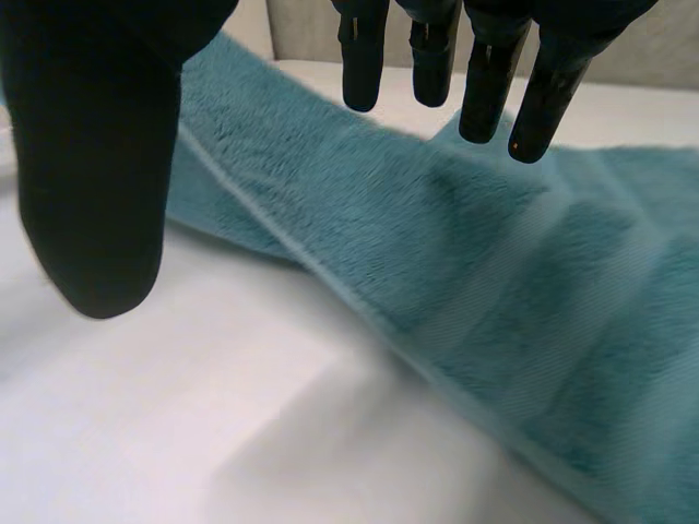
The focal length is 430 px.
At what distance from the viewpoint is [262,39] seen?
3.066 ft

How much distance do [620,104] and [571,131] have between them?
5.60 inches

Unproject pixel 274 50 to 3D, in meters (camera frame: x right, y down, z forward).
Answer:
(-0.160, -0.469, 0.966)

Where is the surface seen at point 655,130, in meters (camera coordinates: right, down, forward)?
(0.319, -0.132, 0.438)

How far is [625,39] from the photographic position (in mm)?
570

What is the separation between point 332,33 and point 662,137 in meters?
0.650

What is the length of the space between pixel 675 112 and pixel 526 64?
0.777 ft

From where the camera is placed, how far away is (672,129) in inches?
17.28

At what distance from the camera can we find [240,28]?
2.910 ft

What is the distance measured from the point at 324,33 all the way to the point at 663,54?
1.935 ft

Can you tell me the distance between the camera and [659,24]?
54.2cm

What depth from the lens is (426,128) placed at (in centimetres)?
49.8

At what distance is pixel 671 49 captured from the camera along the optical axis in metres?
0.546

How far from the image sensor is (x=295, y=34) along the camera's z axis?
0.922 m

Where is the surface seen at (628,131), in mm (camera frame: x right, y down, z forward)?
(292, -131, 439)

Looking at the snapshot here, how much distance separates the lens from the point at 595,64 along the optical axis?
1.978 feet
